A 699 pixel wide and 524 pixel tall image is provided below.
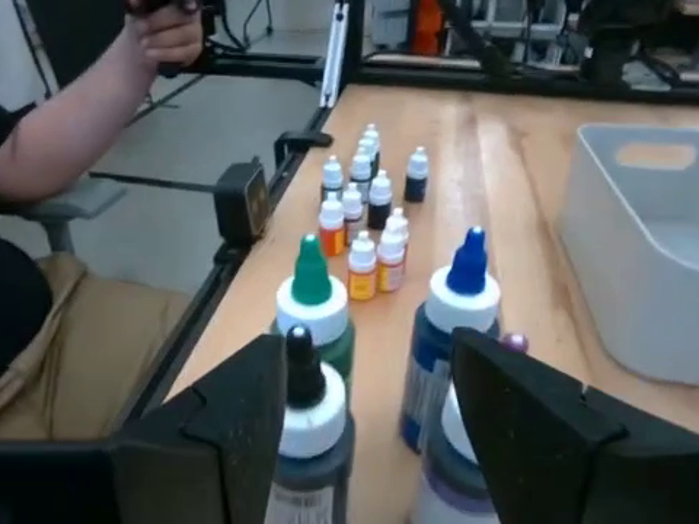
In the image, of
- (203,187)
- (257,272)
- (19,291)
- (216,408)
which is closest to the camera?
(216,408)

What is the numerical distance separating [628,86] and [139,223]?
169.4 centimetres

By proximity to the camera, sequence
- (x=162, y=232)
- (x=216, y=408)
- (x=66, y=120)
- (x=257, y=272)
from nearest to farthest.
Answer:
(x=216, y=408) < (x=257, y=272) < (x=66, y=120) < (x=162, y=232)

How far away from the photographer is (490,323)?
0.607 feet

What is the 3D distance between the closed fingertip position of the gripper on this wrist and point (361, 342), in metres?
0.182

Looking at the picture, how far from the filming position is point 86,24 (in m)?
2.366

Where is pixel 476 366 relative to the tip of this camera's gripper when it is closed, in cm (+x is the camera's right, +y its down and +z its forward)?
(2.0, 0.1, -1.6)

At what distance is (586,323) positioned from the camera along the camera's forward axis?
312 millimetres

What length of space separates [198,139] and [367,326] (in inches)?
97.01

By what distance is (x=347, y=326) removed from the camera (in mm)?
186

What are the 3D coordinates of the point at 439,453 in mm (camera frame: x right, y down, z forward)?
(28, 60, 150)

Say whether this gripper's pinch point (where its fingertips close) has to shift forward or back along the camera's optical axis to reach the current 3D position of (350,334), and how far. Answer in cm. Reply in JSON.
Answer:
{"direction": "forward", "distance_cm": 7.8}

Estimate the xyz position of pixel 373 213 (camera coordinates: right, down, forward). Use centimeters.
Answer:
(1.9, -3.9, 38.4)

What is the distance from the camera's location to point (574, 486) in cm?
6.5

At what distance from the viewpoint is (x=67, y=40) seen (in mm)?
2255

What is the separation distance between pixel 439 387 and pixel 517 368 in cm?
11.9

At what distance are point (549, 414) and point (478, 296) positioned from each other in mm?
114

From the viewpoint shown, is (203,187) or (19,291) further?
(203,187)

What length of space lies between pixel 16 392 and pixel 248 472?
55.3cm

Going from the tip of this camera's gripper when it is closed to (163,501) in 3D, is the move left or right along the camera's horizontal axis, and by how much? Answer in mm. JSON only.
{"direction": "left", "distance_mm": 22}

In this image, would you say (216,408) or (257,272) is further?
(257,272)

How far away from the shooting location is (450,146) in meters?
0.536

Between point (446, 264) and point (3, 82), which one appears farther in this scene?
point (3, 82)

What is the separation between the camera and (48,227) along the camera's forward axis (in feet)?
2.317

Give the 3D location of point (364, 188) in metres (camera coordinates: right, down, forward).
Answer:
(0.013, -0.065, 0.419)

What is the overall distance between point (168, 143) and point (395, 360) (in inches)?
98.76

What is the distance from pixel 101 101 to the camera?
637 mm
